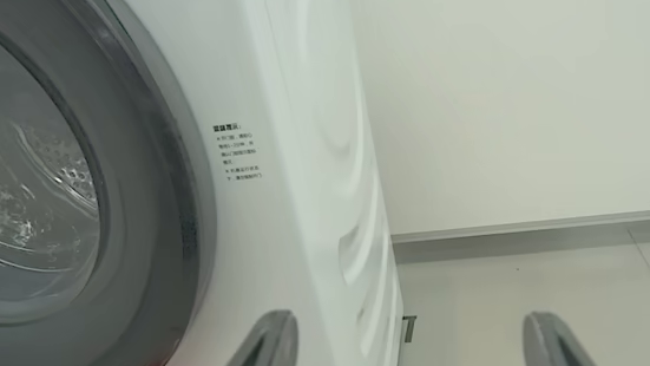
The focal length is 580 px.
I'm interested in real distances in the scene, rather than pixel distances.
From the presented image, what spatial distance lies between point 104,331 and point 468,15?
2.246ft

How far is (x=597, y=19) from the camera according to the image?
0.872m

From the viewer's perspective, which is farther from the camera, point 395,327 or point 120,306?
point 395,327

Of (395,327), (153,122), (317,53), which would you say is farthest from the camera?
(395,327)

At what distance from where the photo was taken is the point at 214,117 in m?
0.432

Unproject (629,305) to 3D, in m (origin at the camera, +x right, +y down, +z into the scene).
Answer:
(0.467, 0.184, 0.856)

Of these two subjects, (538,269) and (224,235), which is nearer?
(224,235)

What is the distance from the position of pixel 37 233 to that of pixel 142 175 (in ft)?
0.611

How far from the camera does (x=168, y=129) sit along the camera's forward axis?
0.401 m

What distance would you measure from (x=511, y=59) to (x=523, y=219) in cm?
28.4

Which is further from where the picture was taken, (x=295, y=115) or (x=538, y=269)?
(x=538, y=269)

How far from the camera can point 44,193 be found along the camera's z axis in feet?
1.724

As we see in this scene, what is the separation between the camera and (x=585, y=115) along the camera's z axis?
0.933 metres

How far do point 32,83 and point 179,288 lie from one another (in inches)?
7.29

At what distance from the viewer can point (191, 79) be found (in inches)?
16.67

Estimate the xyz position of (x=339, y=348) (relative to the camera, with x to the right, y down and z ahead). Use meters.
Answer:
(0.010, 0.145, 0.509)

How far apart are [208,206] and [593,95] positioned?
0.713 m

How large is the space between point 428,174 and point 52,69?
0.709m

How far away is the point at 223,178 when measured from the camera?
44.9cm

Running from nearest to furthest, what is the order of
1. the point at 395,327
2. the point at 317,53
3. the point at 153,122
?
the point at 153,122 → the point at 317,53 → the point at 395,327

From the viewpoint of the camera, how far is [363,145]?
75.0cm

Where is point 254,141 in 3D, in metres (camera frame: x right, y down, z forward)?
(-0.051, -0.029, 0.434)

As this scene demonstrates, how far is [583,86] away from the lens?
3.006 feet
